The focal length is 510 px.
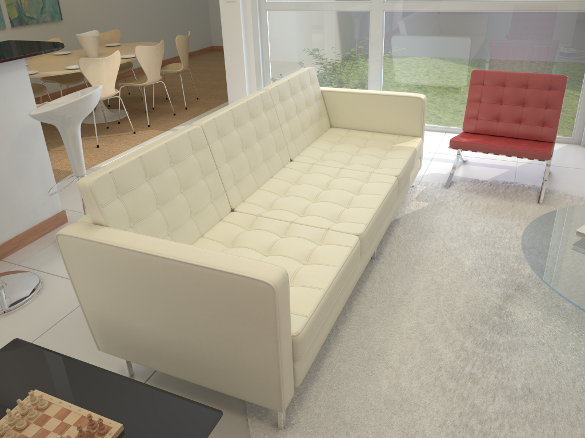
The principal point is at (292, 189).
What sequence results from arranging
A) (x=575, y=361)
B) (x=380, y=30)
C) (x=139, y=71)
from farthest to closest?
(x=139, y=71) > (x=380, y=30) > (x=575, y=361)

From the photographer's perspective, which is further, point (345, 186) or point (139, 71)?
point (139, 71)

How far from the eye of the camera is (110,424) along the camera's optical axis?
1.51 m

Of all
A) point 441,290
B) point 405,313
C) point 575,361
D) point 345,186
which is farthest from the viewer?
point 345,186

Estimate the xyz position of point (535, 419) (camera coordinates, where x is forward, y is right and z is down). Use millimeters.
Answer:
(1976, 947, 901)

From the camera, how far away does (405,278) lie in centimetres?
288

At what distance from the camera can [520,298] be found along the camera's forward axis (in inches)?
105

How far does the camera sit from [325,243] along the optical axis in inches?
95.9

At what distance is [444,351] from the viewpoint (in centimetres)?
233

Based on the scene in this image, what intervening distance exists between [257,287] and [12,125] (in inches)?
92.6

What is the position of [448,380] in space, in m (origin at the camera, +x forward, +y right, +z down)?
(2.17, 0.67, 0.82)

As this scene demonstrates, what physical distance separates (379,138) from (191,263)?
2.36 m

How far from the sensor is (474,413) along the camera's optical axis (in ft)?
6.59

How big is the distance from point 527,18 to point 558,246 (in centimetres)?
292

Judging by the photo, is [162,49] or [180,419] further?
[162,49]

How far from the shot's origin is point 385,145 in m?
3.63

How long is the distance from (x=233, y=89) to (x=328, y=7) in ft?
4.69

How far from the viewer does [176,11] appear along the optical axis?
934 cm

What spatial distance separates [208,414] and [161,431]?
0.14m

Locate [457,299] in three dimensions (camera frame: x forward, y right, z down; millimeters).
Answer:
(2682, 874, 584)

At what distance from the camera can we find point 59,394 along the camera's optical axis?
5.39 ft

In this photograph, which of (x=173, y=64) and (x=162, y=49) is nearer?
(x=162, y=49)

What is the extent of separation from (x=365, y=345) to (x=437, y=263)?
2.79 feet
